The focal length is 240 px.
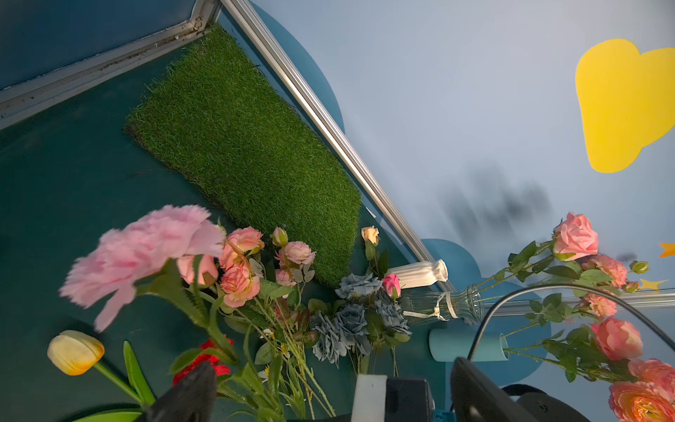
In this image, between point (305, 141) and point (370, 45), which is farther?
point (305, 141)

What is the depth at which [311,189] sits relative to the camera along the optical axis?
53.1 cm

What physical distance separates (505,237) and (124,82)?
872 mm

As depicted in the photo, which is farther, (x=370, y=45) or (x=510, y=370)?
(x=510, y=370)

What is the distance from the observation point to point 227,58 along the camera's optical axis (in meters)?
0.446

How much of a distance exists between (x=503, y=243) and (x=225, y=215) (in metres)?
0.732

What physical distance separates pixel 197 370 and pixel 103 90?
42.0 cm

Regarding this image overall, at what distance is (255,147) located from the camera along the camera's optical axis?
450 mm

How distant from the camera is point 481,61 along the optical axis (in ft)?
1.352

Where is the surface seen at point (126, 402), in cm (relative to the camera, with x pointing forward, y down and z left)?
(27.1, 18.8, 23.8)

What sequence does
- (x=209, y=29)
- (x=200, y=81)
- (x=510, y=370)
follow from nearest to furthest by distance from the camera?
(x=200, y=81)
(x=209, y=29)
(x=510, y=370)

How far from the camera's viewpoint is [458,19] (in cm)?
38.2

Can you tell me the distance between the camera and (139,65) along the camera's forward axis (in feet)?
1.152

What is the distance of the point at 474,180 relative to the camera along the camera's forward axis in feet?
1.877

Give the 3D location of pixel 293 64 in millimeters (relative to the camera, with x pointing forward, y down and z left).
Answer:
(484, -313, 83)

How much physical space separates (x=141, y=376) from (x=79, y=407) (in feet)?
0.170

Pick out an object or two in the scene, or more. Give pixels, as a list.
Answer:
- pink carnation (142, 251)

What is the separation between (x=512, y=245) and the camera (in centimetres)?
67.4
